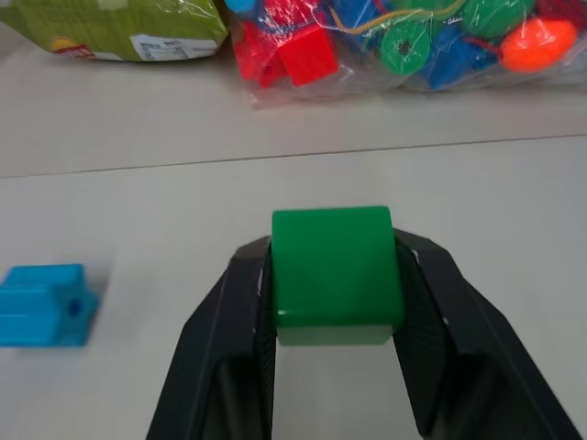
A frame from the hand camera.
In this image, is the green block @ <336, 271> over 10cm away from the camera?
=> Nope
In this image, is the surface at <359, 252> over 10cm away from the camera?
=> Nope
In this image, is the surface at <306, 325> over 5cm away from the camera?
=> Yep
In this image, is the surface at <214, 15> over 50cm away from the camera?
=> Nope
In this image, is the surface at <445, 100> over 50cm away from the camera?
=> Nope
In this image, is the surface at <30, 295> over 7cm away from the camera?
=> Yep
